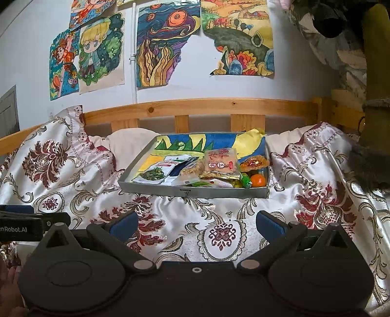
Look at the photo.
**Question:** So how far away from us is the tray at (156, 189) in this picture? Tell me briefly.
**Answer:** The tray at (156, 189) sits about 40.4 cm away.

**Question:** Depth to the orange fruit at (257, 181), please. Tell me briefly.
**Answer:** I'd say 33.8 cm.

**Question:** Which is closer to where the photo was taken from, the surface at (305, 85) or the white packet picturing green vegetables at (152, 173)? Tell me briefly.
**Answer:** I'd say the white packet picturing green vegetables at (152, 173).

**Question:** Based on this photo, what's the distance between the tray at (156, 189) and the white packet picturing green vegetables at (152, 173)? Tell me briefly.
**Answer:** ~5.2 cm

